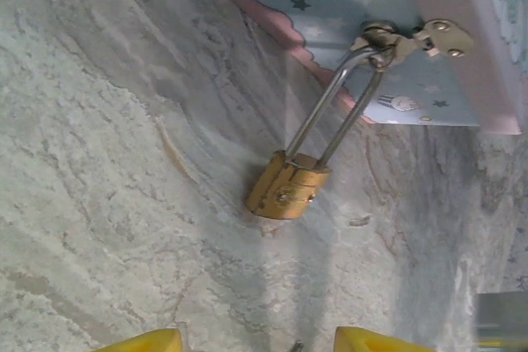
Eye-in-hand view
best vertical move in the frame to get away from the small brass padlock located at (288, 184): down
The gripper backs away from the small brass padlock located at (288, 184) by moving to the left.
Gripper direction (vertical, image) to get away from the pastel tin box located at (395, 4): down.
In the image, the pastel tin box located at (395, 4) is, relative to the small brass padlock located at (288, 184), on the right.
